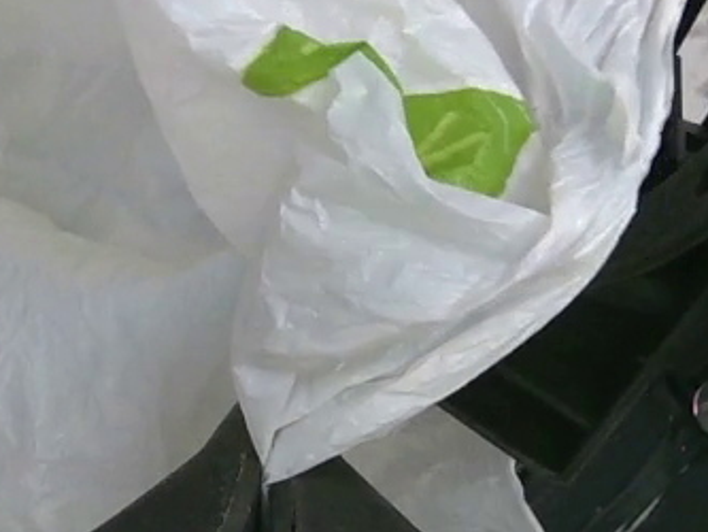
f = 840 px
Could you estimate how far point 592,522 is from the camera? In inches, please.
That's 17.2 inches.
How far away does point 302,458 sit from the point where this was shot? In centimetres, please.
Roughly 10.4 centimetres from the viewpoint.
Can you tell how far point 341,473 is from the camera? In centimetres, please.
The camera is 10.4 centimetres from point 341,473.
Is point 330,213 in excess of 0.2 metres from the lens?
No.
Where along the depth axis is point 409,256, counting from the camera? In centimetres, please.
10.8 centimetres or so.
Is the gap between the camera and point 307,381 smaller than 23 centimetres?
Yes.
